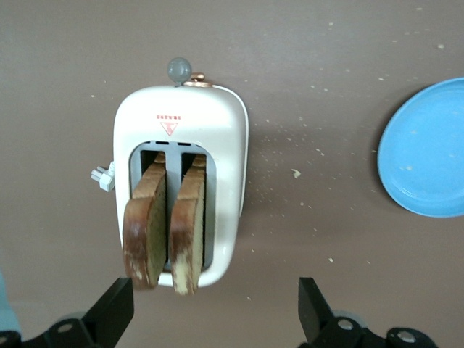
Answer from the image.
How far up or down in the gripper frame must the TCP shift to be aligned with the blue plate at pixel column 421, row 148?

up 8.3 cm

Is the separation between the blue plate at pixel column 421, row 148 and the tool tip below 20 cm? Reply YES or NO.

NO

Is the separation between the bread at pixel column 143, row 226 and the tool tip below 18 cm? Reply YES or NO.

YES

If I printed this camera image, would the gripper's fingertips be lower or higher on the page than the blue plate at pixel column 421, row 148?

lower

